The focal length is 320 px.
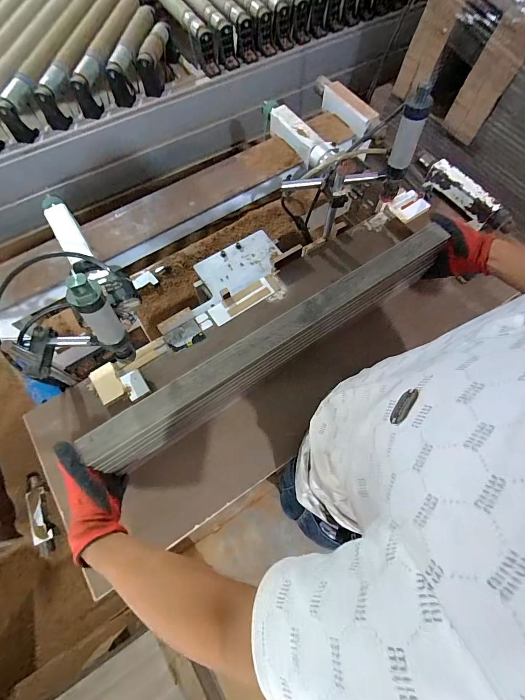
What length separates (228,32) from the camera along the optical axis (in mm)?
1147

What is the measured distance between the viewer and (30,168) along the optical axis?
3.587ft

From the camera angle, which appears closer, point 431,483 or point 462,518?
point 462,518

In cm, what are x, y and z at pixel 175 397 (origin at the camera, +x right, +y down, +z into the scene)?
(-14.0, 7.7, 51.6)

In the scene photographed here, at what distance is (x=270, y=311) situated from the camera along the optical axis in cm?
75.9

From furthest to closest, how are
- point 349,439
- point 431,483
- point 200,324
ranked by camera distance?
point 200,324 > point 349,439 > point 431,483

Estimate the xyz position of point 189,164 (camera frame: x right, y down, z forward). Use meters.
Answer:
(-0.313, -0.800, 1.383)

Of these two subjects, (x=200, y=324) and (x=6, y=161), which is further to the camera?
(x=6, y=161)

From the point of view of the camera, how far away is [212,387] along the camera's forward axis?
535mm

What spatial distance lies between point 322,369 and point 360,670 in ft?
1.86

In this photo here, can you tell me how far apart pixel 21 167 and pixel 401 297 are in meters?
1.28

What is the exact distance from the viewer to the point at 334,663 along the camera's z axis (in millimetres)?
169

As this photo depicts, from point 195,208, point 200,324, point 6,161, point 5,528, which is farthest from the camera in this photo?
point 5,528

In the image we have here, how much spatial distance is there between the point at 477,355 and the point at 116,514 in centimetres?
49.5

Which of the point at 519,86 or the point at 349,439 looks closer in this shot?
the point at 349,439

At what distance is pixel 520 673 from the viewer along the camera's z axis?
0.11 m

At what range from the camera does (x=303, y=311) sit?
572 mm

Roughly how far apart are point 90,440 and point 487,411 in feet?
1.70

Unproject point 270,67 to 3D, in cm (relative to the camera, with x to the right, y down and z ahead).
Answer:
(3.1, -110.4, 125.5)

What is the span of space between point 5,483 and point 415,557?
161.2cm

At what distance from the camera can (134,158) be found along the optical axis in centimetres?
125.6

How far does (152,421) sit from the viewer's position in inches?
19.75

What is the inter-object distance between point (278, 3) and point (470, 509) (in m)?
1.70
